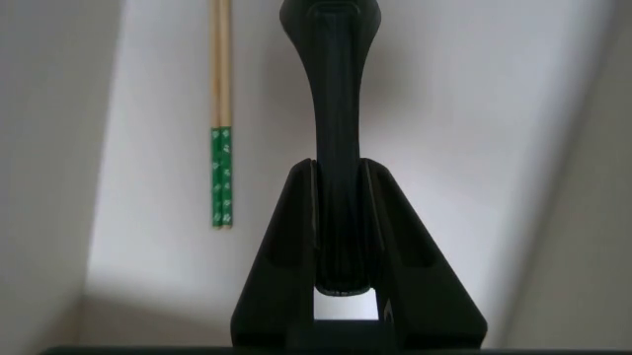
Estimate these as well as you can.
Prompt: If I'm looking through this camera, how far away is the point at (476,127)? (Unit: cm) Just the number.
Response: 23.3

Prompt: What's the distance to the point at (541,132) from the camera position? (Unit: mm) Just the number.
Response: 228

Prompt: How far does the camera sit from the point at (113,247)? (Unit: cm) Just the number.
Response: 24.9

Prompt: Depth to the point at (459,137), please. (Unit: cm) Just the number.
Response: 23.4

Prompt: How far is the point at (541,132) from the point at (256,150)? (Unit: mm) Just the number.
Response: 204

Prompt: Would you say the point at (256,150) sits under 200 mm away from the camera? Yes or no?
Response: no

